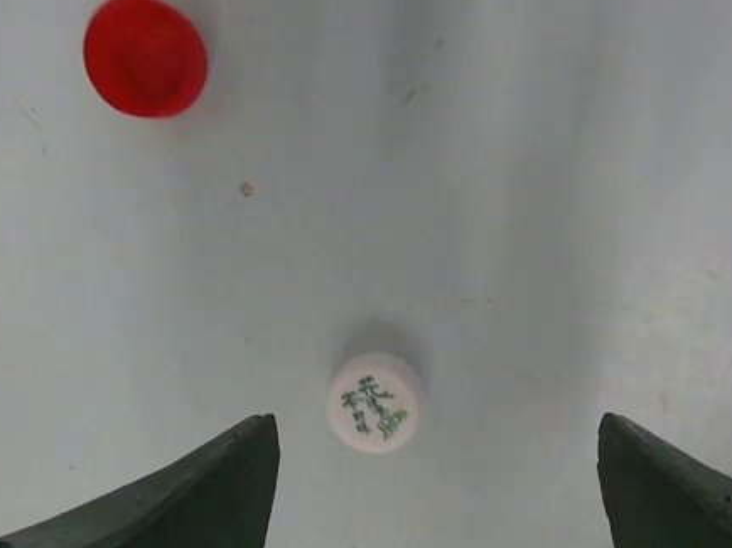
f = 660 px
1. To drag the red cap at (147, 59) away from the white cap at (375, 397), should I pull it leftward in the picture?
yes
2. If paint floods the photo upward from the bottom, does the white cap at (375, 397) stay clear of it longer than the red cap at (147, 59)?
no
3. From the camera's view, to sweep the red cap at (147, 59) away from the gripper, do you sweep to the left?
yes
